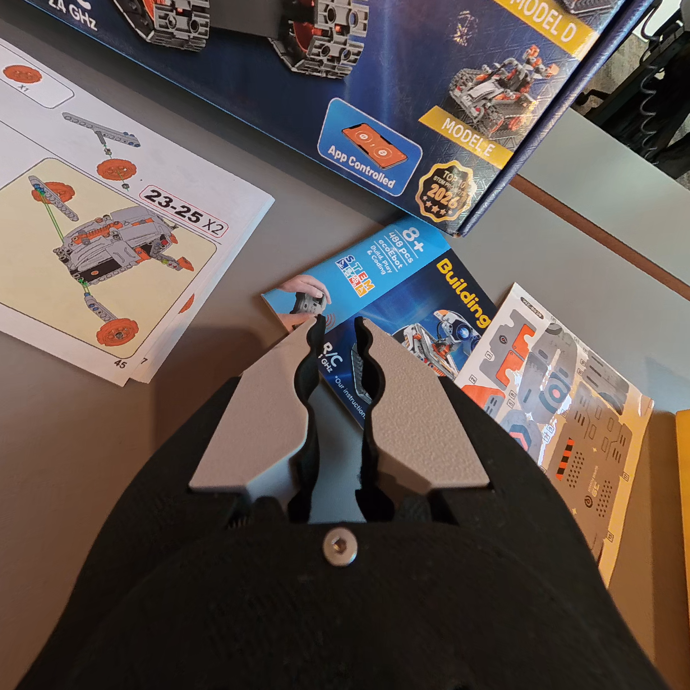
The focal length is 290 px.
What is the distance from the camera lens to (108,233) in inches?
5.53

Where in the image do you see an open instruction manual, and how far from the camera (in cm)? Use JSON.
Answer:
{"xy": [112, 231], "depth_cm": 14.1}

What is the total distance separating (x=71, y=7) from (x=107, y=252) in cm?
12.2

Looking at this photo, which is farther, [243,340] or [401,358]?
[243,340]

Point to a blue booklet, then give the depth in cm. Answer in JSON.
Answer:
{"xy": [392, 284], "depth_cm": 17.4}

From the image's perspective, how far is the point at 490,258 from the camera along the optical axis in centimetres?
21.1

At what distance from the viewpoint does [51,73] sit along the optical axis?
15.3cm

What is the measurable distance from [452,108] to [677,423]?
10.23 inches

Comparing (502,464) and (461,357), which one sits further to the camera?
(461,357)

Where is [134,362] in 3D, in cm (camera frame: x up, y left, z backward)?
(-0.8, 9.2, -12.7)

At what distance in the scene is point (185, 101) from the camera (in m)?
0.178

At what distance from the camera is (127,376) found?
4.92 inches

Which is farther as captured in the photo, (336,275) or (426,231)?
(426,231)

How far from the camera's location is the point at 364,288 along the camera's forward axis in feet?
0.548

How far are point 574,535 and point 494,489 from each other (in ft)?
0.048

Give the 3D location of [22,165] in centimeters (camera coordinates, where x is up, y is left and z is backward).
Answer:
(8.5, 15.2, -13.7)

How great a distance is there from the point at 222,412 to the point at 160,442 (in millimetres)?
62

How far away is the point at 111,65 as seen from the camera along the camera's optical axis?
0.562 ft

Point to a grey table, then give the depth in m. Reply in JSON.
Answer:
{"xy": [74, 429], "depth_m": 0.115}

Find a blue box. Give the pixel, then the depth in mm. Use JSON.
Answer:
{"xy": [336, 93], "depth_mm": 140}

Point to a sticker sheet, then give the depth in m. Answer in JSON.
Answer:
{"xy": [560, 410], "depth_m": 0.183}

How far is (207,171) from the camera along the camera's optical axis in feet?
0.549
